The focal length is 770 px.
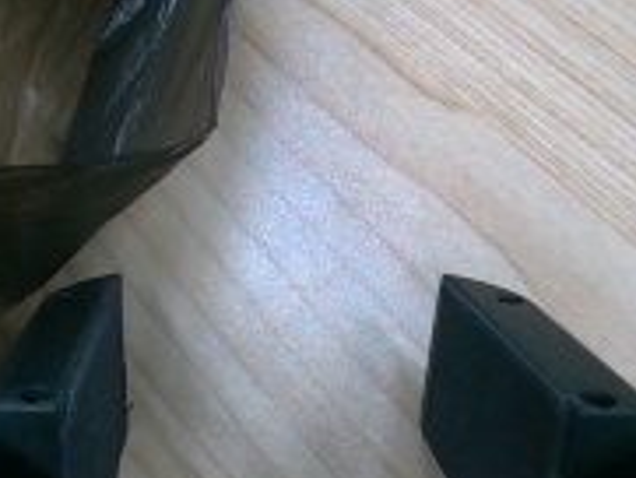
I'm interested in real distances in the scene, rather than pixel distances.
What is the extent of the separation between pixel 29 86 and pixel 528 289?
0.263ft

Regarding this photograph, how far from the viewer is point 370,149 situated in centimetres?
13.2

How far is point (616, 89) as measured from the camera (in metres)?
0.14

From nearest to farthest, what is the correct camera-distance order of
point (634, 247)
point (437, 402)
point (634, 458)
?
point (634, 458) → point (437, 402) → point (634, 247)

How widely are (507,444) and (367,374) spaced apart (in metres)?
0.04

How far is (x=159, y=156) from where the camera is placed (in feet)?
0.38

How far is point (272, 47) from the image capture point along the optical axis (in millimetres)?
139

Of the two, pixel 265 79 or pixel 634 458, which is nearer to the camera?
pixel 634 458

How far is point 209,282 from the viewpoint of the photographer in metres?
0.12

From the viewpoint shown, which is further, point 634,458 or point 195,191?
point 195,191

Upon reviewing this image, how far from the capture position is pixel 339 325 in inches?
4.59

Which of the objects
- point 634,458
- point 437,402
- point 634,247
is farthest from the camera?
point 634,247

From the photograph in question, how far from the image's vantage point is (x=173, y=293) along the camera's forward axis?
115 millimetres

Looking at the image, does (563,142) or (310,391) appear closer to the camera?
(310,391)

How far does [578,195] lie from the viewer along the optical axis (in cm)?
13.2

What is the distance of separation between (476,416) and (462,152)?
0.06 m

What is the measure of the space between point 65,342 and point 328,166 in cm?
6.4

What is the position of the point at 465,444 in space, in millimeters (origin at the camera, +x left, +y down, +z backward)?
(-16, 23, -87)

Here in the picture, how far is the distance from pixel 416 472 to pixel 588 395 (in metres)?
0.04

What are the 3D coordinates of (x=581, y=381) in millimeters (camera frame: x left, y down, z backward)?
(-24, 13, -74)

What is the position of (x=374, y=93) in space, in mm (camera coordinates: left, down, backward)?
(-9, -25, -137)

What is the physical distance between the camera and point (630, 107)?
5.59 inches
